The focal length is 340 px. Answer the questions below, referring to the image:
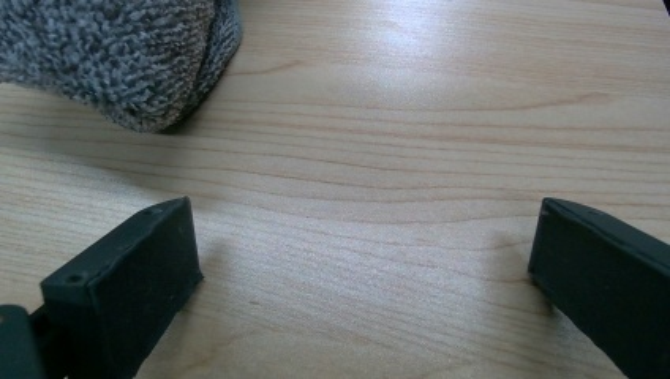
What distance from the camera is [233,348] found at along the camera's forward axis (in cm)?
9.0

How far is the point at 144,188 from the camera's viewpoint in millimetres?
111

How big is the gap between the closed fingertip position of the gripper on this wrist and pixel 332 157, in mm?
20

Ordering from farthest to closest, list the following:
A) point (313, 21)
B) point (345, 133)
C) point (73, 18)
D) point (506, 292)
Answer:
point (313, 21)
point (345, 133)
point (506, 292)
point (73, 18)

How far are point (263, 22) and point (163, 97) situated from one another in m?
0.074

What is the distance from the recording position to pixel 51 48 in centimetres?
7.5

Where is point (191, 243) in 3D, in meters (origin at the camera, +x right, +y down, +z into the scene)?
(-0.033, 0.013, 0.079)

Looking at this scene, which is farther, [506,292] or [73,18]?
[506,292]

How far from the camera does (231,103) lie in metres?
0.126

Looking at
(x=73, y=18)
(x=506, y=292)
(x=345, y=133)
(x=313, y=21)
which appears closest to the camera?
(x=73, y=18)

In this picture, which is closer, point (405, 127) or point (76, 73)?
point (76, 73)

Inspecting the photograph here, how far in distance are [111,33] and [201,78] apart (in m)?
0.042

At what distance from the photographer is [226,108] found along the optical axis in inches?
4.91

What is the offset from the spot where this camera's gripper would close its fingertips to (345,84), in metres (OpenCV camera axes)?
(-0.005, -0.046, 0.017)

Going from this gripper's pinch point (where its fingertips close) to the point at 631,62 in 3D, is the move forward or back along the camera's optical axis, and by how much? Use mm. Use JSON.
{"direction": "forward", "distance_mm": 21}

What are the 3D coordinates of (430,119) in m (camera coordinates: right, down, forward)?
(0.034, -0.025, 0.122)

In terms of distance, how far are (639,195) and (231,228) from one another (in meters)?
0.129

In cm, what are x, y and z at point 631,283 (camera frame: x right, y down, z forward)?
(5.4, 1.7, 6.1)

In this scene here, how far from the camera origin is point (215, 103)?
126 mm

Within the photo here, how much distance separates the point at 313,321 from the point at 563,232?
64 millimetres

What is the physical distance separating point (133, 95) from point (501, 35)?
5.38 inches

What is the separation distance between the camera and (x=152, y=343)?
64 millimetres

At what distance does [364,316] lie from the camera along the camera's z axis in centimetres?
9.4

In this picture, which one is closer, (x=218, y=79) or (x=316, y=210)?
(x=316, y=210)

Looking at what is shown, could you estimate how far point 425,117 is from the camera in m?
0.122

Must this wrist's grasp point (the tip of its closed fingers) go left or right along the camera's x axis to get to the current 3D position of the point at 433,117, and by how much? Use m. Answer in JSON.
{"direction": "right", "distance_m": 0.027}

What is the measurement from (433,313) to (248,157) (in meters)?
0.075
